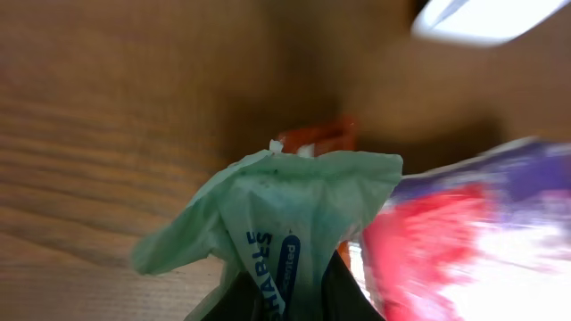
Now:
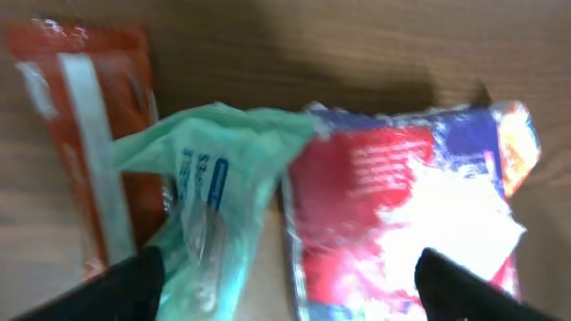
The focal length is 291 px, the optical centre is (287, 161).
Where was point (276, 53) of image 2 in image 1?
[457, 145]
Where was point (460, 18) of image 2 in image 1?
out of view
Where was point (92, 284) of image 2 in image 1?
on the gripper
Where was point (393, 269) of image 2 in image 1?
out of view
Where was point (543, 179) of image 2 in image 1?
out of view
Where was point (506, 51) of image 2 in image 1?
out of view
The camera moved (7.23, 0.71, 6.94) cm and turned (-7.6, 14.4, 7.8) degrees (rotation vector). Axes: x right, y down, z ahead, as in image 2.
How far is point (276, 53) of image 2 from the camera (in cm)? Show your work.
Match in image 1: (457, 145)
Lens distortion: small
Corrected for the turn = (457, 145) rotated by (7.6, -14.4, -7.8) degrees = (366, 93)
Disparity in x = 366 − 276 = 90 px
Pixels from centre = 366 − 287 = 79 px
Depth = (focal length × move right − pixels from centre × move ahead) ÷ disparity = (291 × 7.23 − 79 × 6.94) ÷ 90 = (2103.93 − 548.26) ÷ 90 = 1555.67 ÷ 90 = 17.3 cm
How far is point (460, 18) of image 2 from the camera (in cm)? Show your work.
Match in image 1: out of view, so can't triangulate
Depth by eye ≈ 22.7 cm
